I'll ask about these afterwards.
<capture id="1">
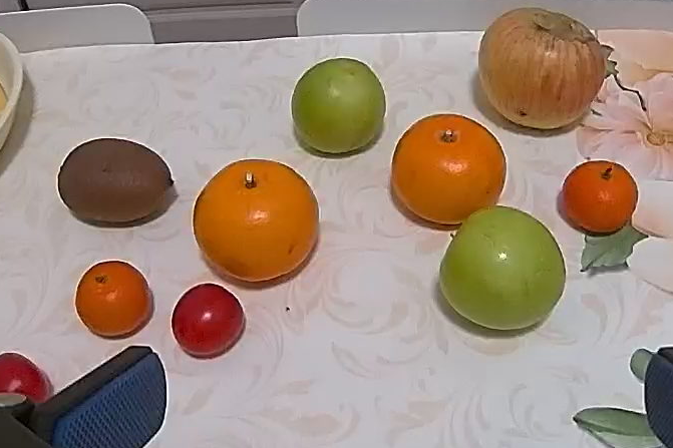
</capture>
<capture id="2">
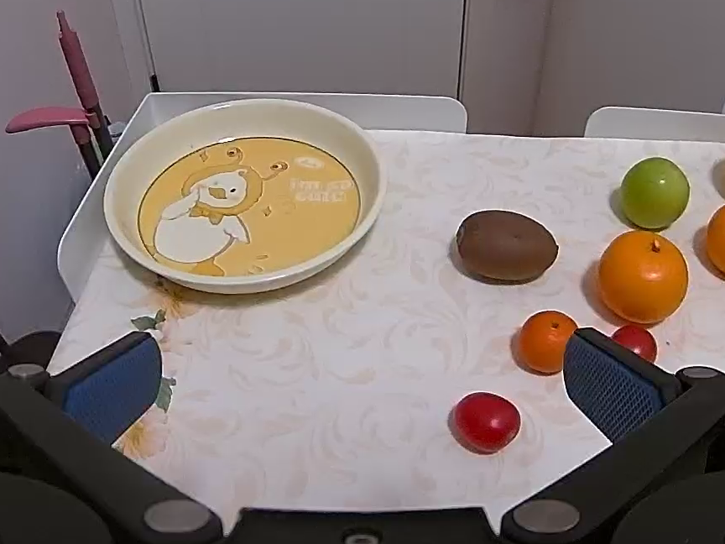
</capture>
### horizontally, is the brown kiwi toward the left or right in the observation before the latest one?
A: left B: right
A

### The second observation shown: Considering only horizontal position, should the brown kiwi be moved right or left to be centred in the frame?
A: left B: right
A

